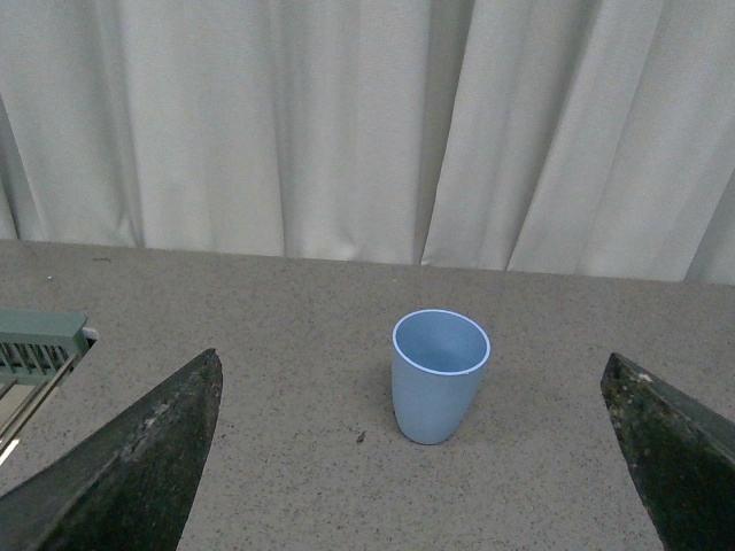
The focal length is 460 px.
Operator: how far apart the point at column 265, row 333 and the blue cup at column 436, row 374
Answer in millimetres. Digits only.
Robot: 254
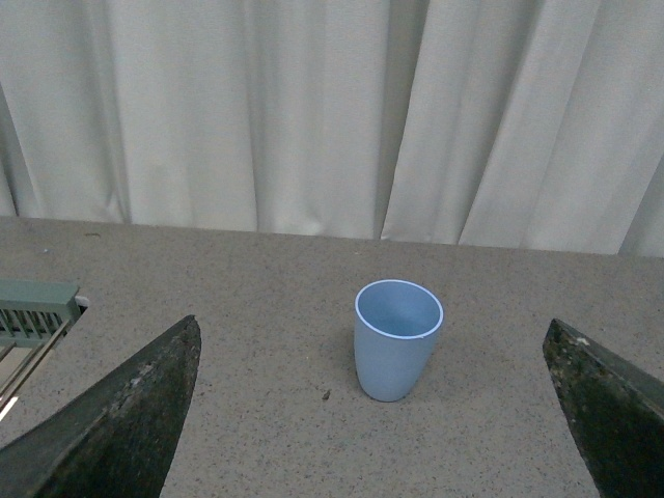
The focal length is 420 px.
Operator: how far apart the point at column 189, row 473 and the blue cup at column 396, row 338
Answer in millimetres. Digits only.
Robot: 207
